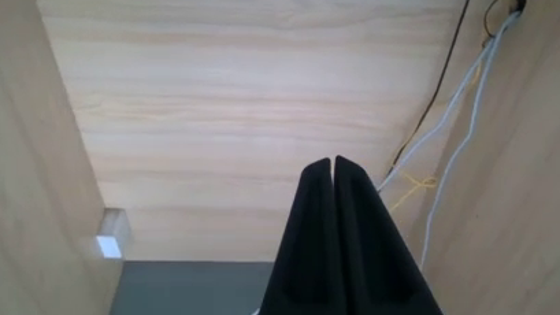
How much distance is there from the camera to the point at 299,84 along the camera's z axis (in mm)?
856

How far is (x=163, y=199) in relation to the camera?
1.05 meters

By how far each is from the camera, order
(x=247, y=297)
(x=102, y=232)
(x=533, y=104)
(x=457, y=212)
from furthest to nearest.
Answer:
(x=247, y=297)
(x=102, y=232)
(x=457, y=212)
(x=533, y=104)

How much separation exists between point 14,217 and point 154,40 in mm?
357

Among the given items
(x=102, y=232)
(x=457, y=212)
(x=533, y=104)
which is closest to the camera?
(x=533, y=104)

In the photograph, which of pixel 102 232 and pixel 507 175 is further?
pixel 102 232

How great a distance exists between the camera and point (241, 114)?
90.1 cm

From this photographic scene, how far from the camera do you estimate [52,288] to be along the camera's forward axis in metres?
0.82

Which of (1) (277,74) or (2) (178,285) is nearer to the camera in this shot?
(1) (277,74)

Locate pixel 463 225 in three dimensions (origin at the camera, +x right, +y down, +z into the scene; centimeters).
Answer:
(34.7, 12.9, 83.0)

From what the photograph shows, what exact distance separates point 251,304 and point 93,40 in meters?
0.70

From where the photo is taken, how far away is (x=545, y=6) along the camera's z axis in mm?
653

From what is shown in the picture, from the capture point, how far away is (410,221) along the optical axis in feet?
3.56

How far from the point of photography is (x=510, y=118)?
709 mm

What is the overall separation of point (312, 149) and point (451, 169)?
28.3 cm

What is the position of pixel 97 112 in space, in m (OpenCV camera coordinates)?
(-0.344, -0.082, 0.898)

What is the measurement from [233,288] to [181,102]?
524mm

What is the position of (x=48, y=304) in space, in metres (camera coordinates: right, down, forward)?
(-0.407, 0.262, 0.810)

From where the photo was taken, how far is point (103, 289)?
1.05 metres

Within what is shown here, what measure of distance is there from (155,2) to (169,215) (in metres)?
0.51

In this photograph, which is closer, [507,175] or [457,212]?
[507,175]

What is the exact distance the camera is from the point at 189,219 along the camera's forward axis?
110.2cm

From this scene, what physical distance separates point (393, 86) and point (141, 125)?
493 millimetres
